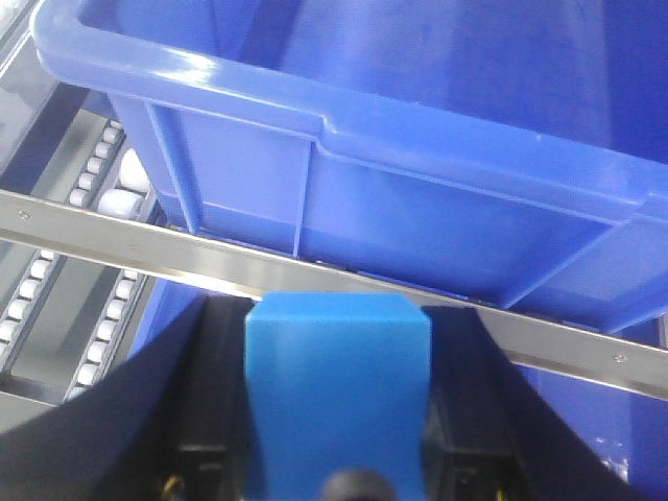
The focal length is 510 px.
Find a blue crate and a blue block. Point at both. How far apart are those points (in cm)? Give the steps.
Blue crate: pixel (470, 148), depth ≈ 19.2 cm
Blue block: pixel (337, 362), depth ≈ 9.4 cm
Difference across the image ≈ 7.5 cm
Depth difference = 19.2 − 9.4 = 9.8 cm
Distance = √(difference across the image² + depth difference²) = √(7.5² + 9.8²) = 12.3 cm
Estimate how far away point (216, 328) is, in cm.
10.5
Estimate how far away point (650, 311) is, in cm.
29.0
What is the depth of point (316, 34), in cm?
43.8
